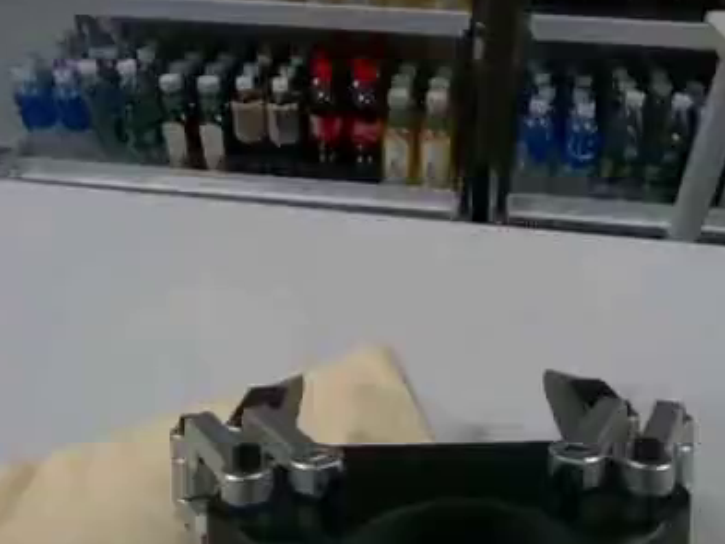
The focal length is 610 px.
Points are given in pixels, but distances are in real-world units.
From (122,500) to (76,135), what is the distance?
118.3cm

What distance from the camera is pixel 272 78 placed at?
1.159 meters

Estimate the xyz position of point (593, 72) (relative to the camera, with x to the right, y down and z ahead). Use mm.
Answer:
(444, -384, 1136)

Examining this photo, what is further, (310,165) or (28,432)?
(310,165)

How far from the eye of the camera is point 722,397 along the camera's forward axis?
0.248 metres

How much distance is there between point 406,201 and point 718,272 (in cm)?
85.9

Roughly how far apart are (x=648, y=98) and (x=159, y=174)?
3.032ft

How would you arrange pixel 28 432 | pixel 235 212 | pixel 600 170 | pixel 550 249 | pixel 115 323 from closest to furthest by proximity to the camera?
1. pixel 28 432
2. pixel 115 323
3. pixel 550 249
4. pixel 235 212
5. pixel 600 170

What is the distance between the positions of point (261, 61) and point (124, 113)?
27.6 cm

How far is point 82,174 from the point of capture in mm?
1273

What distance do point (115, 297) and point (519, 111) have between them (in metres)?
0.876

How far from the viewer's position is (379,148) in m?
1.141

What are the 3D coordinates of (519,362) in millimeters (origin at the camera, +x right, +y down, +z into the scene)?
(70, 40, 266)

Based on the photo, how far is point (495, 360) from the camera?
26.8 cm

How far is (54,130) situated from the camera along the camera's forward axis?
1.245 m

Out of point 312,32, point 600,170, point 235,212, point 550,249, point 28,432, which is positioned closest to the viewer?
point 28,432

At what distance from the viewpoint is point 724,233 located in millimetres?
1058

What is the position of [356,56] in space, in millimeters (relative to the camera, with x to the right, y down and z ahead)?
(-9, -410, 1159)

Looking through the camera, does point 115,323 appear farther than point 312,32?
No

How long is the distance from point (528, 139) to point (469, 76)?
0.556 feet

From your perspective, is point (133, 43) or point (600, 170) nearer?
point (600, 170)

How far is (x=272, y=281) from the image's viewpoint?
0.315 metres

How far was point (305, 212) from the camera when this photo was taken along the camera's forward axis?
364 millimetres
